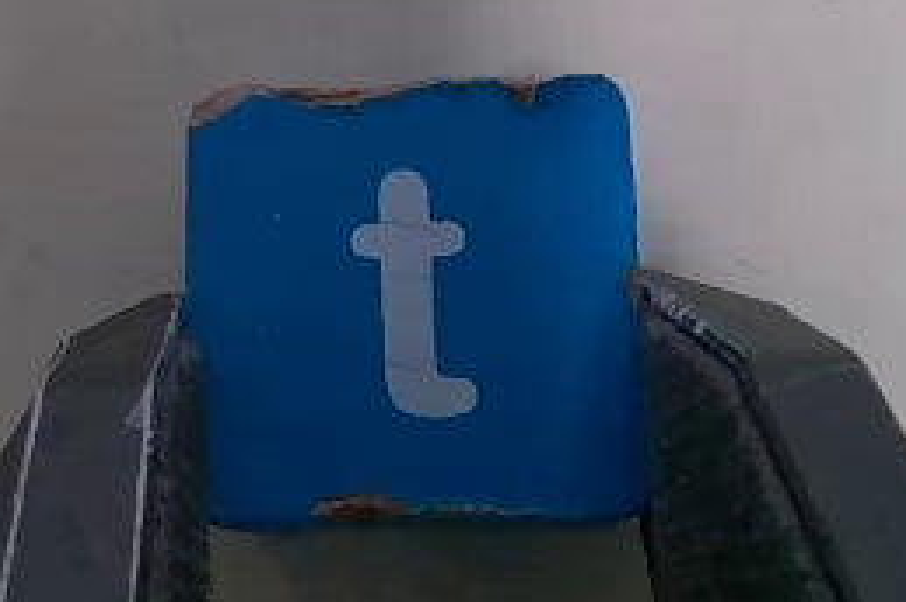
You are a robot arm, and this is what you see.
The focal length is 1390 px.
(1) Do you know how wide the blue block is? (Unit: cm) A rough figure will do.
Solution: 3 centimeters
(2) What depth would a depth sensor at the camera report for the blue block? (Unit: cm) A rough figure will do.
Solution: 10 centimeters
